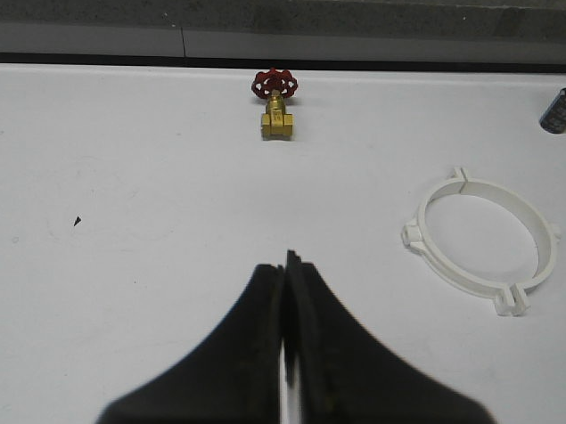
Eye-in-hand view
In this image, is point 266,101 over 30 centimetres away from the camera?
yep
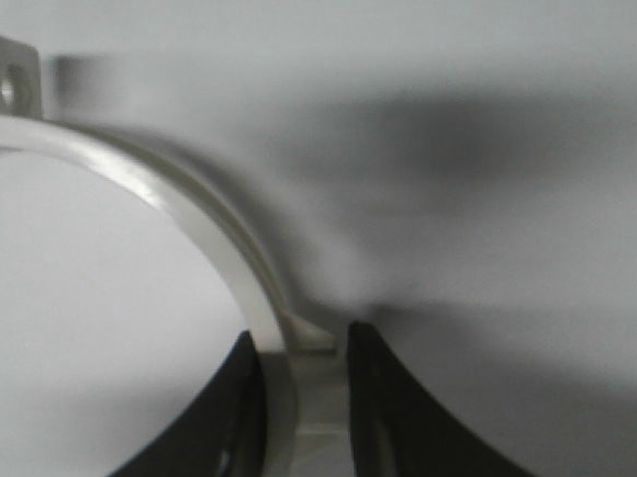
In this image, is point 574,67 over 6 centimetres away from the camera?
yep
